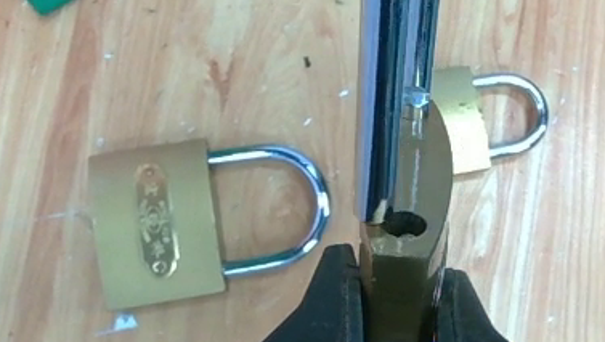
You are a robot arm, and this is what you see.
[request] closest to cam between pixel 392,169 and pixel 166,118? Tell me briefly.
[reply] The nearer to the camera, of pixel 392,169 and pixel 166,118, is pixel 392,169.
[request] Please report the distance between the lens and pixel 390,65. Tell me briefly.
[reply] Along the camera's viewing axis, pixel 390,65 is 9.9 cm out.
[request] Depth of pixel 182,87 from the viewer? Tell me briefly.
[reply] The depth of pixel 182,87 is 32.8 cm.
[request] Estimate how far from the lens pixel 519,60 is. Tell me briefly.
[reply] Measured from the camera, pixel 519,60 is 31.8 cm away.
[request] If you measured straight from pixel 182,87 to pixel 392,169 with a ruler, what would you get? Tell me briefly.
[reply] The 3D distance between pixel 182,87 and pixel 392,169 comes to 23.2 cm.
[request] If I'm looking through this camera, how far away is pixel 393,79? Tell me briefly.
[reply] Looking through the camera, pixel 393,79 is about 10.0 cm away.
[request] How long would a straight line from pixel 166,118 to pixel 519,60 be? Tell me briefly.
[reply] Straight-line distance, pixel 166,118 to pixel 519,60: 16.5 cm.
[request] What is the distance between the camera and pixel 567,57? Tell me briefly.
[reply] In camera coordinates, pixel 567,57 has a depth of 31.7 cm.
